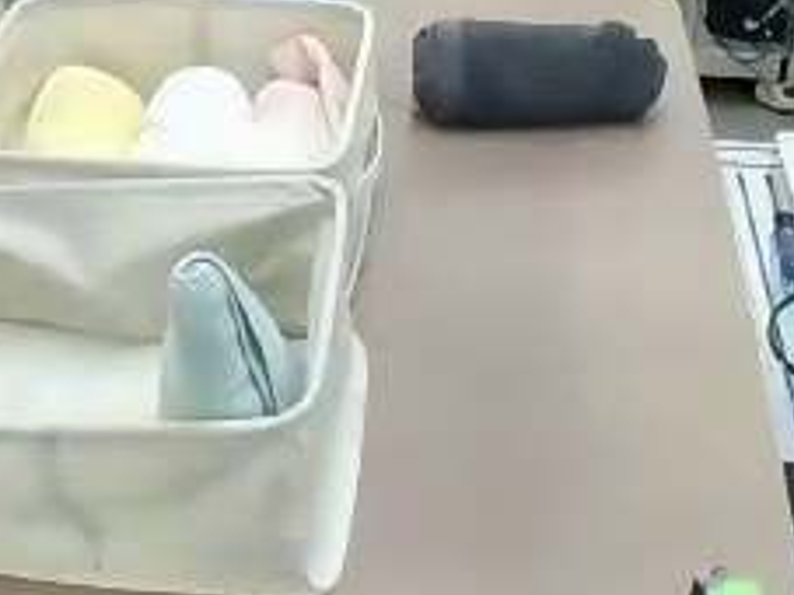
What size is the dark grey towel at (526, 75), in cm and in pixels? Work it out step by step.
Physical size ≈ 21.1 cm
Edges: (414, 75), (666, 75)
Size in the image = 666 − 414 = 252 px
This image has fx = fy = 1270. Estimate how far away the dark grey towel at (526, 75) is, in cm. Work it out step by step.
Depth = focal length × physical size / size in the image = 1270 × 21.1 / 252 = 106.3 cm
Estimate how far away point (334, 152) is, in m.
0.789
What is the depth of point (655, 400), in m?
0.790
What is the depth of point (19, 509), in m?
0.668
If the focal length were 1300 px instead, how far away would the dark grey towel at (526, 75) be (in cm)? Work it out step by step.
Depth = focal length × physical size / size in the image = 1300 × 21.1 / 252 = 108.8 cm
